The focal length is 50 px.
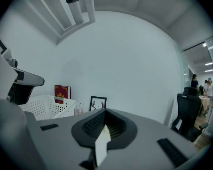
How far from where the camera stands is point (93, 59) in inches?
20.22

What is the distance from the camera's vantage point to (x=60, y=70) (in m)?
0.493

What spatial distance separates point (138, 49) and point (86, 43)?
2.133ft

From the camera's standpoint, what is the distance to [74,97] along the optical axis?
0.505 metres

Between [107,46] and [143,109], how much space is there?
822 mm

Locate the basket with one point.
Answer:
(45,106)

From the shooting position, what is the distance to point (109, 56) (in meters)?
0.522

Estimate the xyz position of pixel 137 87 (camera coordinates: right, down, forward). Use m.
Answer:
(0.335, 0.032, 0.541)

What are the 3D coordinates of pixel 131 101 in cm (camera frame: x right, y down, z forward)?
(26.5, 17.2, 53.1)

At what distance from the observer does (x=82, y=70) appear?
0.510m

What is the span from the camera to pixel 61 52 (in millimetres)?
487

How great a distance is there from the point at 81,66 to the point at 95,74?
0.169 m

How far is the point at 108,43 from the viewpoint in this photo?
51.9cm

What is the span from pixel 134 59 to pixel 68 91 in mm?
741

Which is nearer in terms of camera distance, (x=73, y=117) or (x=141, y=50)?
(x=73, y=117)

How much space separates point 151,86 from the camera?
555 millimetres

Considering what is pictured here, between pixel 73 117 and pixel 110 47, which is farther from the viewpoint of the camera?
pixel 110 47

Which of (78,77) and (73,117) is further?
(78,77)
